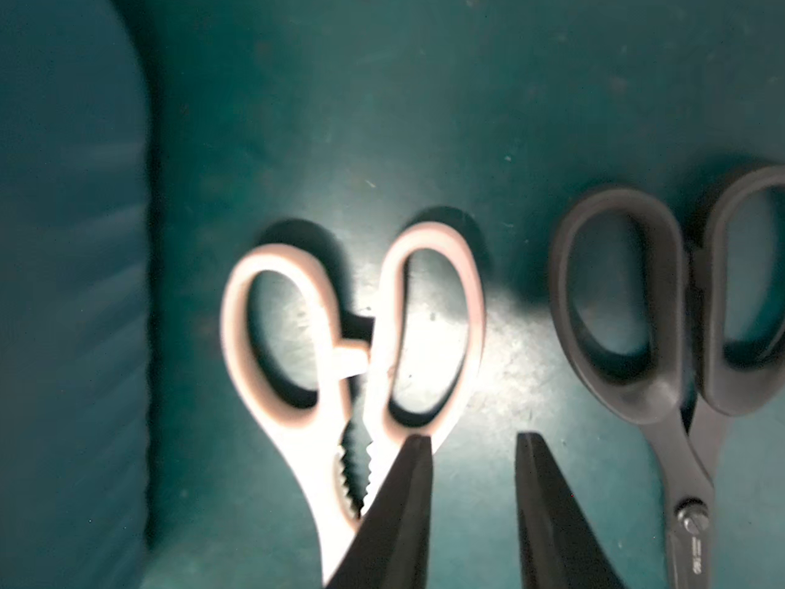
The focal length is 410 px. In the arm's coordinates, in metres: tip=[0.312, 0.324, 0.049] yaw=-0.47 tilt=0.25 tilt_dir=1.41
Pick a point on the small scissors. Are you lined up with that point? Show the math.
Small scissors: pixel (304, 432)
Where the gripper would land: (461, 388)
Offset right in the image ≈ -0.049 m
Offset up in the image ≈ -0.015 m
Image right, in the arm's axes = (cos(yaw), sin(yaw)) = (cos(-0.47), sin(-0.47)) = (0.892, -0.453)
Image up, in the arm's axes = (-sin(yaw), cos(yaw)) = (0.453, 0.892)
Move = offset right * image right + offset up * image up = -0.049 * (0.892, -0.453) + (-0.015) * (0.453, 0.892) = (-0.051, 0.009) m
Target = tip + move = (0.312, 0.324) + (-0.051, 0.009) = (0.261, 0.333) m
Distance to move = sqrt((-0.051)^2 + 0.009^2) = 0.052 m
Lined up (within 0.02 m)? 0.052 >= 0.02, so no
